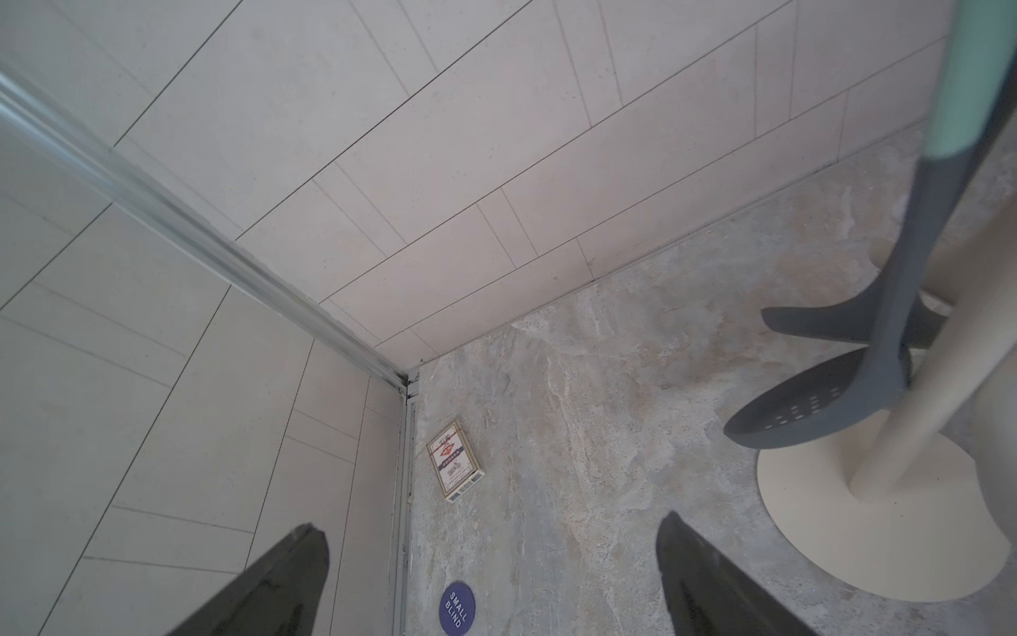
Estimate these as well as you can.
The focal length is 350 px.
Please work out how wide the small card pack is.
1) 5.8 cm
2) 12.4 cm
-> 1
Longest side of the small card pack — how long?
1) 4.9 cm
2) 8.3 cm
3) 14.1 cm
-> 2
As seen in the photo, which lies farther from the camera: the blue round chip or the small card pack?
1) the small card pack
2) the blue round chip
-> 1
